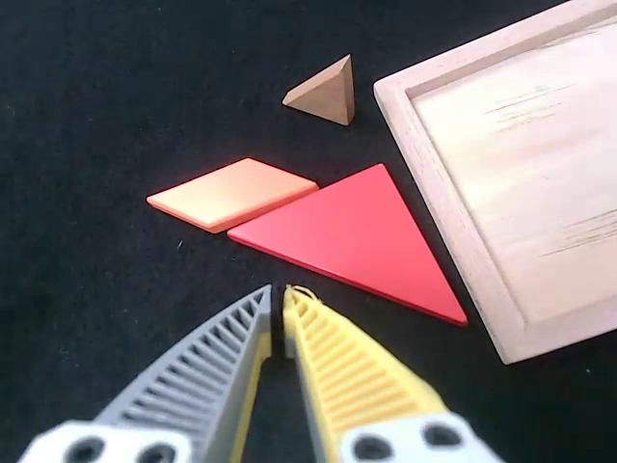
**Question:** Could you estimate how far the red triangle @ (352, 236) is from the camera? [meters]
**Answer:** 0.163

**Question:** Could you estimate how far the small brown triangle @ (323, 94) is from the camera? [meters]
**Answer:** 0.176

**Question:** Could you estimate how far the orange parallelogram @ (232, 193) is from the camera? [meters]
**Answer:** 0.182

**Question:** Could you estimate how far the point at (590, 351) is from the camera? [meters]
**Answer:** 0.139

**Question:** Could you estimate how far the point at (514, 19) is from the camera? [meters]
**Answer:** 0.189

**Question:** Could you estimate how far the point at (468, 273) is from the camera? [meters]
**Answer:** 0.154

